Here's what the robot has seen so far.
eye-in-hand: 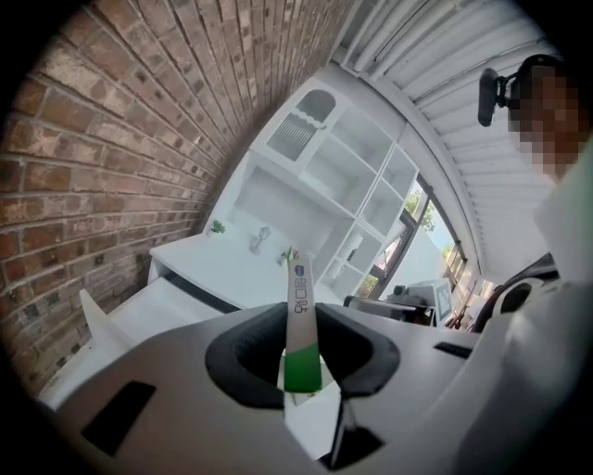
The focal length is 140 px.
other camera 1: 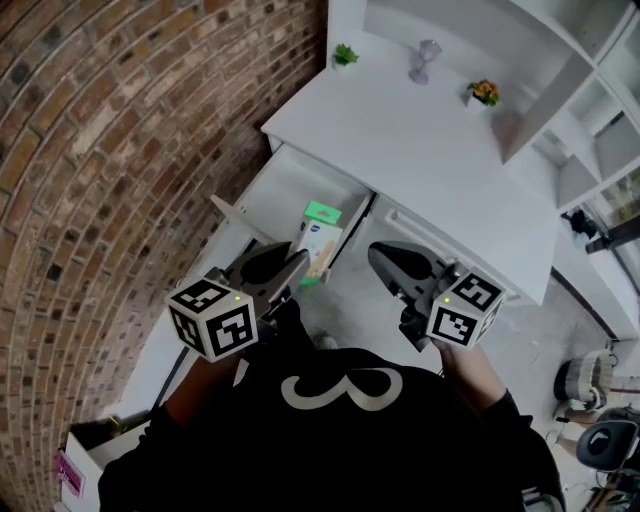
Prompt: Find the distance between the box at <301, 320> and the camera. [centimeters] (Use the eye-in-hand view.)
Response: 9.9 centimetres

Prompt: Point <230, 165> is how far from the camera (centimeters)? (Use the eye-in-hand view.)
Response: 79.2 centimetres

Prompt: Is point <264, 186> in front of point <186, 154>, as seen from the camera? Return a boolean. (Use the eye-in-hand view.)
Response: false

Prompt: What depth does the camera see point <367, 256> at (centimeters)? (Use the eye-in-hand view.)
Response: 89.8 centimetres

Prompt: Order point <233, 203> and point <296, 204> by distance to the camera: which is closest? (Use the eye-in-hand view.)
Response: point <233, 203>

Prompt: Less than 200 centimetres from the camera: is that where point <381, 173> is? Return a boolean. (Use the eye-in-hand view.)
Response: true

